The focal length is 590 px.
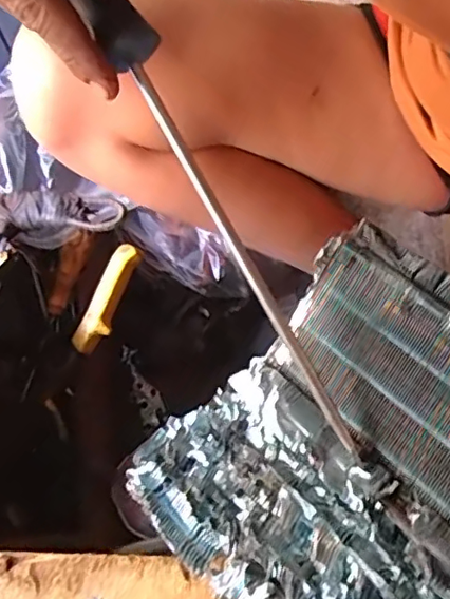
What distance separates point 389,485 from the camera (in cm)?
25.1

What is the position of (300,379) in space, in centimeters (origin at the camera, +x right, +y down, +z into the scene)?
(3.6, 3.7, 28.0)

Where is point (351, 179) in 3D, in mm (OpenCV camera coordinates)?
(101, -96, 460)

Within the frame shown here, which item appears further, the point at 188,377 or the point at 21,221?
the point at 188,377

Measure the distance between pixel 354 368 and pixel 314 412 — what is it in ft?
0.091

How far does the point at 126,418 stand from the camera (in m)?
0.614

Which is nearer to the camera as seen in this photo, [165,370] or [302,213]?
[302,213]

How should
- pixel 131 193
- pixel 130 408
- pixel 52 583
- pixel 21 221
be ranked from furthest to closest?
1. pixel 130 408
2. pixel 21 221
3. pixel 131 193
4. pixel 52 583

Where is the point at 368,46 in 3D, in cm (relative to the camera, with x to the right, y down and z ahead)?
(11.0, -19.4, 43.2)

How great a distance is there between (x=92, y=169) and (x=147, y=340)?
27.5 cm

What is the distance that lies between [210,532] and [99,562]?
0.055 meters

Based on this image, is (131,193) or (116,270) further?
(116,270)

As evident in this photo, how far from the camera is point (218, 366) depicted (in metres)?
0.639

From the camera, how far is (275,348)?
0.289 metres

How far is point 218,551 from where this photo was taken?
26.0cm

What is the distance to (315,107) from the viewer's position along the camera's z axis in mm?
419

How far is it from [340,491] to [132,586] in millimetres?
99

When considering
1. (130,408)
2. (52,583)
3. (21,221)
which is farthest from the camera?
(130,408)

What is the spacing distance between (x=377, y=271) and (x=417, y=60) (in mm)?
197

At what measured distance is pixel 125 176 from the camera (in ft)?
1.358

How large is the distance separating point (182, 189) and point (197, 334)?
0.790ft

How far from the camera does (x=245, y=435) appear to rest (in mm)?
280

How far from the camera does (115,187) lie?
16.59 inches
